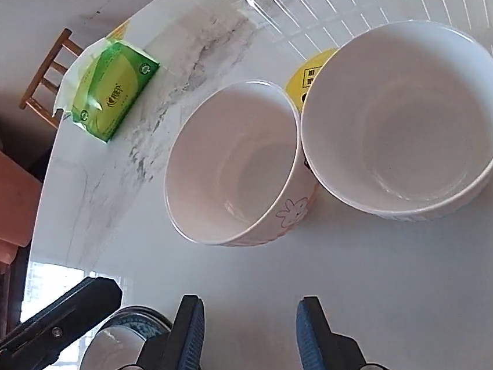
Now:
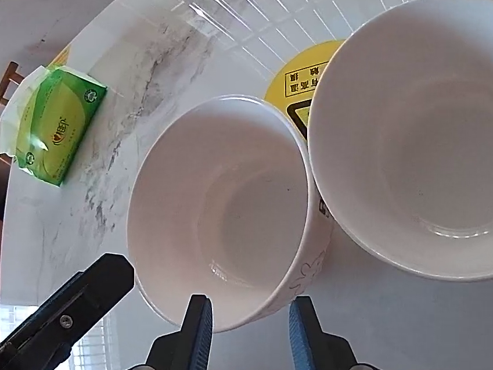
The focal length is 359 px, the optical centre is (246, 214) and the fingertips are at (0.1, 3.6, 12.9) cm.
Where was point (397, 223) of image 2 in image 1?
[367, 186]
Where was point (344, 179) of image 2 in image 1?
[327, 152]
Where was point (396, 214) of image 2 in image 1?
[368, 180]
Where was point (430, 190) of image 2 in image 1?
[399, 168]
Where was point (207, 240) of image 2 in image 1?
[226, 186]
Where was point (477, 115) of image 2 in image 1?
[441, 113]
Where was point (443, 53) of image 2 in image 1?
[417, 62]
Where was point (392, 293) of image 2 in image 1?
[360, 240]
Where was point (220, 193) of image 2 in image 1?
[240, 154]
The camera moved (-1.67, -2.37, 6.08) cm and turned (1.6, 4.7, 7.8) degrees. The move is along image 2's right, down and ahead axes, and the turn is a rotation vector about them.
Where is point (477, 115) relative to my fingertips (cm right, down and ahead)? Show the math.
Same point in image 1: (441, 113)
Lens distortion: too large to triangulate
Depth ~ 14.5 cm
Right of the camera ~ 11.4 cm
Down from the camera ~ -4.9 cm
From the fingertips = (right, down, depth) - fingertips = (11.4, -4.9, 14.5) - (0.1, 3.6, 12.9) = (11.3, -8.5, 1.6) cm
Between the fingers? no
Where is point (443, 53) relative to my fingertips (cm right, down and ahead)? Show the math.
Same point in image 1: (417, 62)
Lens distortion: too large to triangulate
Depth ~ 13.1 cm
Right of the camera ~ 8.8 cm
Down from the camera ~ -7.2 cm
From the fingertips = (right, down, depth) - fingertips = (8.8, -7.2, 13.1) - (0.1, 3.6, 12.9) = (8.7, -10.8, 0.2) cm
Between the fingers? no
